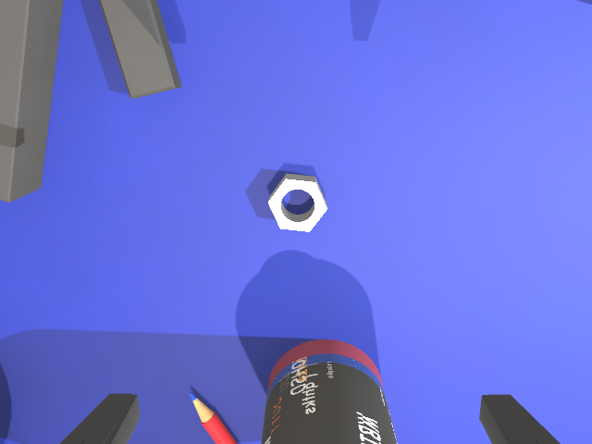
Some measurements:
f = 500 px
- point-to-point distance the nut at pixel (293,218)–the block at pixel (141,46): 10.8 centimeters
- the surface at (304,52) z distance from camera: 24.0 centimeters
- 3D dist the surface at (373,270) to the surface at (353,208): 3.7 centimeters
